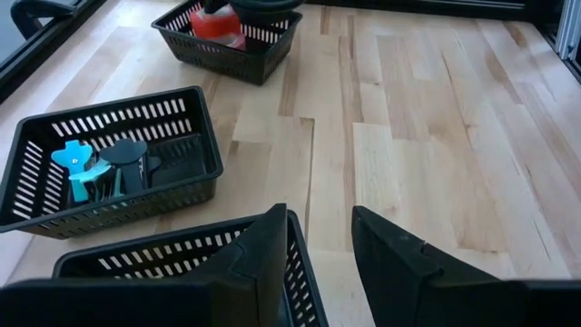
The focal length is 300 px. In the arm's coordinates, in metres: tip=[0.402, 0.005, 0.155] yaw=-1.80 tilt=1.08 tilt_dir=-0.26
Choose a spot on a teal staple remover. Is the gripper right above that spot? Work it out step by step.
Teal staple remover: at (82, 168)
Where the gripper would land: (301, 308)
Gap right in the picture ≈ -0.186 m
Gap up in the picture ≈ 0.107 m
Picture right, in the arm's axes = (cos(yaw), sin(yaw)) = (cos(-1.80), sin(-1.80)) = (-0.227, -0.974)
Picture up, in the arm's axes = (-sin(yaw), cos(yaw)) = (0.974, -0.227)
Move = gap right × picture right + gap up × picture up = -0.186 × (-0.227, -0.974) + 0.107 × (0.974, -0.227) = (0.146, 0.157) m
New position = tip + move = (0.402, 0.005) + (0.146, 0.157) = (0.548, 0.162) m
Distance to move = √(0.146² + 0.157²) = 0.214 m
Lined up (within 0.02 m)? 0.214 ≥ 0.02, so no
